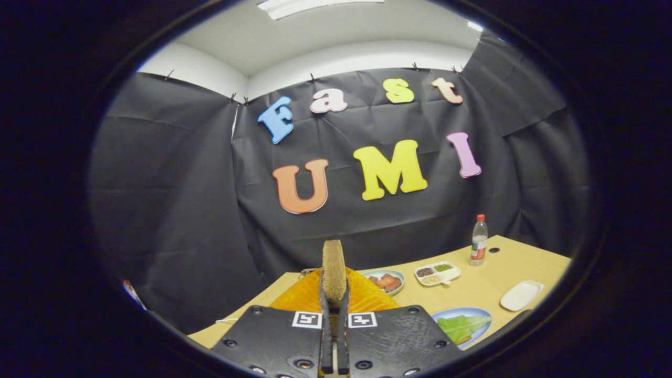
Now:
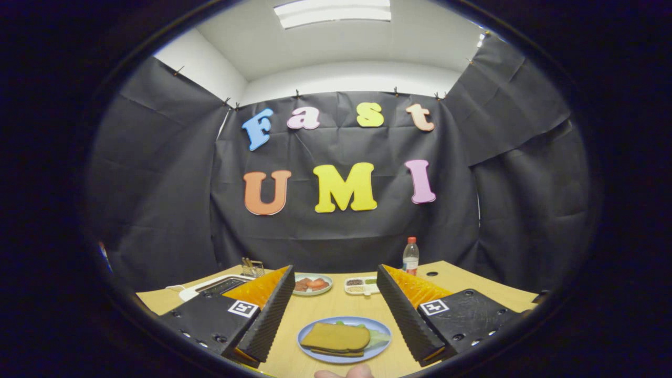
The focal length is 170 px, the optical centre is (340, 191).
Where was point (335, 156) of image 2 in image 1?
[374, 136]
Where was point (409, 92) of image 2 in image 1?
[428, 67]
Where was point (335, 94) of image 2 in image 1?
[354, 73]
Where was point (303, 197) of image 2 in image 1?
[347, 186]
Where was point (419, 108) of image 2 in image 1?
[443, 82]
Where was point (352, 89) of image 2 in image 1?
[370, 67]
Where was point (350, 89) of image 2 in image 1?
[369, 67]
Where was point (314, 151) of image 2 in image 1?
[349, 134]
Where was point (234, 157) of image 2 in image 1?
[256, 155]
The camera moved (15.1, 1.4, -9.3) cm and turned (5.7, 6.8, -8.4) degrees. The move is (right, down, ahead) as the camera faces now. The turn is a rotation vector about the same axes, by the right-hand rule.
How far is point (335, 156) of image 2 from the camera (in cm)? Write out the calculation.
Match in image 1: (374, 136)
Lens distortion: too large to triangulate
Depth by eye ≈ 101.4 cm
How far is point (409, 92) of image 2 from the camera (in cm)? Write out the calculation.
Match in image 1: (428, 67)
Lens distortion: too large to triangulate
Depth by eye ≈ 108.1 cm
